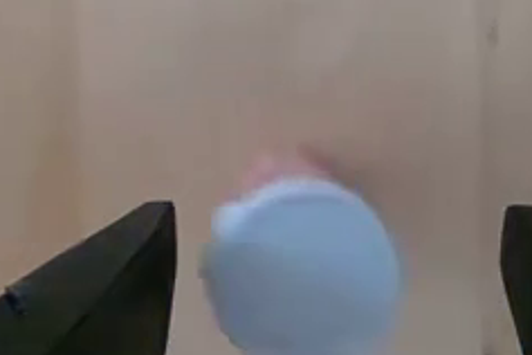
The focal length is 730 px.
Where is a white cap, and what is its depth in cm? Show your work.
Pixel: (301, 279)
Endpoints: (226, 203), (380, 348)
Size in pixels = sqrt((380 - 226)^2 + (348 - 203)^2) = 212 px
True size ≈ 2.9 cm
Depth = focal length * true size / size in pixels = 730 * 2.9 / 212 = 10.0 cm
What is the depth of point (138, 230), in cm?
9.3
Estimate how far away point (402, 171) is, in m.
0.163
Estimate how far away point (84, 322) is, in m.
0.068
